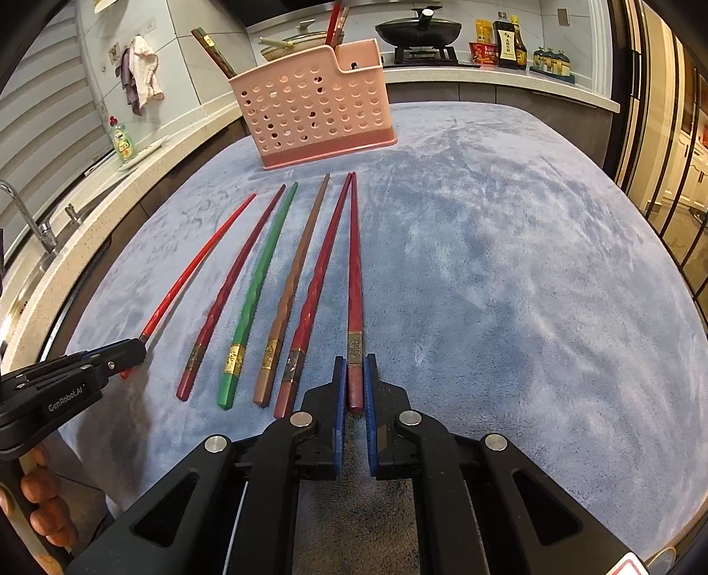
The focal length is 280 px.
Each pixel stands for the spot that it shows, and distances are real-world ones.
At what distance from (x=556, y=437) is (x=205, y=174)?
0.578 meters

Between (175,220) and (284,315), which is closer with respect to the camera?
(284,315)

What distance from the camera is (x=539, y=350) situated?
4.48 inches

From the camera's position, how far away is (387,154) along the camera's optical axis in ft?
0.956

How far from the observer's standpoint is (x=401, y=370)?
0.418 feet

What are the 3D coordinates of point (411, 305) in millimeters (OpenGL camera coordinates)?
(32, -10, -151)

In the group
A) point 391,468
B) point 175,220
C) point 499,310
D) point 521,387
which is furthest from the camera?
point 175,220

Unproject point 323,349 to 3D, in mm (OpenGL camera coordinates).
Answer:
(-16, -33, -145)

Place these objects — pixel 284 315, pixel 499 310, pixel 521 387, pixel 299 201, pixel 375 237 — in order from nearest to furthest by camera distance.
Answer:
pixel 521 387, pixel 499 310, pixel 284 315, pixel 375 237, pixel 299 201

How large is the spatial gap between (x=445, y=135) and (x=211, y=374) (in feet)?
1.196

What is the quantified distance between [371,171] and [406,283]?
0.513 feet

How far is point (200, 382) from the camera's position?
145 millimetres

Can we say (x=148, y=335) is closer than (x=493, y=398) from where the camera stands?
No

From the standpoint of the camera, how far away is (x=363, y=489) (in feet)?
0.307

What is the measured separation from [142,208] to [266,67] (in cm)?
37.5

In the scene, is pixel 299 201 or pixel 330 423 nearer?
pixel 330 423

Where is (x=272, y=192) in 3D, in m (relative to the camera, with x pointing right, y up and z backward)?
(-0.091, 0.107, -0.289)

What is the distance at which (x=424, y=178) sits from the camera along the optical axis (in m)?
0.239

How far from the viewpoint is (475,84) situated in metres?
0.591

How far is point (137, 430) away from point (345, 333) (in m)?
0.163

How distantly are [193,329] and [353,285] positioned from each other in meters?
0.121

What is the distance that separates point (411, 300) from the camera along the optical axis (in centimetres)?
15.3

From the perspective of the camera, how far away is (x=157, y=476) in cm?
10.4
